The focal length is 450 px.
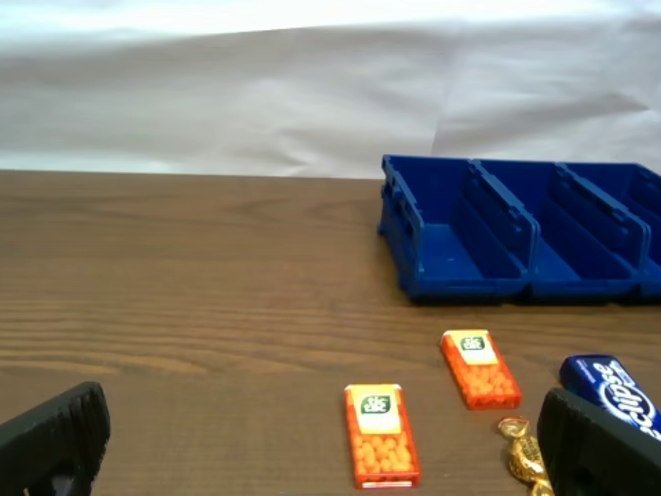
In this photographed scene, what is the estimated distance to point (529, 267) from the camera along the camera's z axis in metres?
0.374

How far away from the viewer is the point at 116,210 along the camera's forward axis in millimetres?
494

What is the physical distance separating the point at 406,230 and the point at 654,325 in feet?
0.760

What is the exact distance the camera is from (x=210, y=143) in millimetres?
569

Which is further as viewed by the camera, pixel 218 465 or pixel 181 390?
pixel 181 390

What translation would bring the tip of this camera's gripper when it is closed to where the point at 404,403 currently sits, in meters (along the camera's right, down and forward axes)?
(0.052, 0.066, 0.198)

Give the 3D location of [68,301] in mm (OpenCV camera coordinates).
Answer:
(-218, 44, 360)

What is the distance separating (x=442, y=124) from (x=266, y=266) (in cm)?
31.3

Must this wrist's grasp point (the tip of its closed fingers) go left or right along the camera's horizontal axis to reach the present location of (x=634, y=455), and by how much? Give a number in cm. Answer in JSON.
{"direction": "right", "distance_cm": 4.8}

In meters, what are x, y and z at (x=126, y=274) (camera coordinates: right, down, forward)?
(-0.186, 0.024, 0.397)

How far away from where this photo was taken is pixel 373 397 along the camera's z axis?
295mm

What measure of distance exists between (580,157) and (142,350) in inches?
23.93

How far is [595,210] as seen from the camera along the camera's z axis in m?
0.428

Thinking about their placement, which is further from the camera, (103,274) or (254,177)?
(254,177)

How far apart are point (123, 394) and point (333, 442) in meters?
0.142

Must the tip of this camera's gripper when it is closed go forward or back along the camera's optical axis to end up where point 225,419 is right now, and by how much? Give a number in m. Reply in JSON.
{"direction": "forward", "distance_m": 0.184}

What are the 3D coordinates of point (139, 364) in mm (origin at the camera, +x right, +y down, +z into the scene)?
(-136, 83, 311)

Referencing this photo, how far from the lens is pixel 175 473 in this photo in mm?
248

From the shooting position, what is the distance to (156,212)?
19.46 inches

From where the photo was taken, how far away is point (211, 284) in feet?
1.297

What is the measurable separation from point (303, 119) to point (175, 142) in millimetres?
167

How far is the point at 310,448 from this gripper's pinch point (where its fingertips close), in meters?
0.193

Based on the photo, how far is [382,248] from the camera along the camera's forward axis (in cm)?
46.8

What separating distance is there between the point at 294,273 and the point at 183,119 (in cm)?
27.0

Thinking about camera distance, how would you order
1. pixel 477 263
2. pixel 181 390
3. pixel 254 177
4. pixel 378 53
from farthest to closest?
pixel 254 177
pixel 378 53
pixel 477 263
pixel 181 390

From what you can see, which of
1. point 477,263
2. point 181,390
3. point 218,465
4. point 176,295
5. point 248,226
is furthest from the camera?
point 248,226

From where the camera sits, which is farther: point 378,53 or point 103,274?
point 378,53
